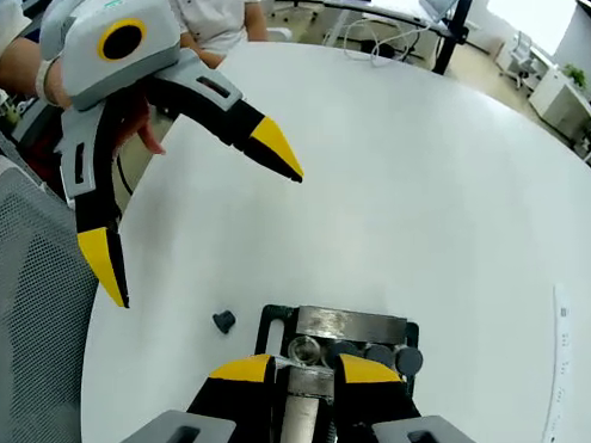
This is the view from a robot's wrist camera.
pixel <400, 222> depth from viewpoint (mm)	243
pixel <336, 29> distance from pixel <450, 179> (mm)	1612
range to pixel <336, 29> (mm)	1314
dist pixel <482, 245> to pixel <422, 402> (mm)	185
